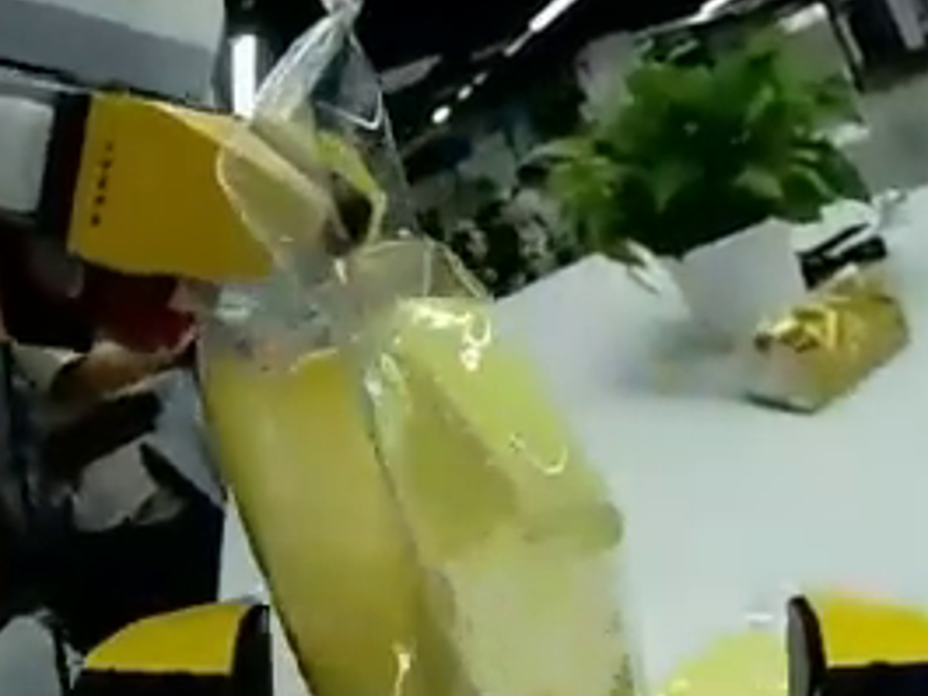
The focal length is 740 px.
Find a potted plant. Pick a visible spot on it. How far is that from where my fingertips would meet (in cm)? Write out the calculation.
Where the fingertips would meet: at (589, 586), depth ≈ 12.8 cm
Potted plant: at (712, 155), depth ≈ 74.5 cm
Ahead = object depth − fingertip depth = 74.5 − 12.8 = 61.7 cm
Right of the fingertips ≈ 18.0 cm
Down from the fingertips ≈ -19.0 cm
Distance = √(ahead² + right² + down²) = √(61.7² + 18.0² + (-19.0)²) = 67.0 cm
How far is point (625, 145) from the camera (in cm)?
79.4
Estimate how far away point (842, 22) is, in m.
4.90
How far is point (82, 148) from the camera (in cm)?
10.4
